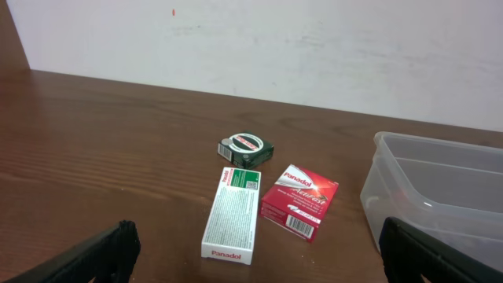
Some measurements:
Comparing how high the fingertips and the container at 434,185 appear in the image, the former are lower.
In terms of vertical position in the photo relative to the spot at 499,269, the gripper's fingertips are further up.
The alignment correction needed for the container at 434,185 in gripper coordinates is 252 millimetres right and 138 millimetres down.
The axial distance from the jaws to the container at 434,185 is 220 millimetres.
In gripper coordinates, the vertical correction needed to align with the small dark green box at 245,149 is 106 millimetres down.
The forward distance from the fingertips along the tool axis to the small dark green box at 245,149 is 268 millimetres.
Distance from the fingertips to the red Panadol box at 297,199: 215 millimetres.
